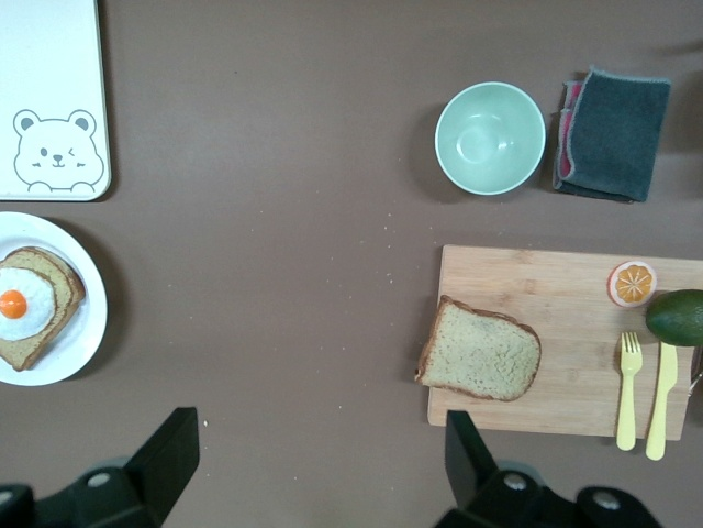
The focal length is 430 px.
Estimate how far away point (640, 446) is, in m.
0.565
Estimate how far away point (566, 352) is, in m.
0.541
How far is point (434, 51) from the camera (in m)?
0.502
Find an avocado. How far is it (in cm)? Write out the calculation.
Position in the image: (674, 312)
Endpoints: (673, 290), (673, 344)
Span in pixels = 344 - 290 = 54 px
Real span ≈ 6.3 cm
Depth = focal length · real span / span in pixels = 430 · 6.3 / 54 = 50.2 cm
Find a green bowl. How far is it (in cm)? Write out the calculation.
Position in the image: (491, 131)
Endpoints: (490, 81), (490, 194)
Span in pixels = 194 - 81 = 113 px
Real span ≈ 12.1 cm
Depth = focal length · real span / span in pixels = 430 · 12.1 / 113 = 46.0 cm
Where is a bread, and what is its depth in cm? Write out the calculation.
Position in the image: (479, 354)
Endpoints: (429, 338), (536, 372)
Span in pixels = √((536 - 429)² + (372 - 338)²) = 112 px
Real span ≈ 14.0 cm
Depth = focal length · real span / span in pixels = 430 · 14.0 / 112 = 53.8 cm
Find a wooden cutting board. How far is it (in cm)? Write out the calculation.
Position in the image: (553, 290)
Endpoints: (560, 432), (571, 253)
Span in pixels = √((571 - 560)² + (432 - 253)²) = 179 px
Real span ≈ 23.8 cm
Depth = focal length · real span / span in pixels = 430 · 23.8 / 179 = 57.2 cm
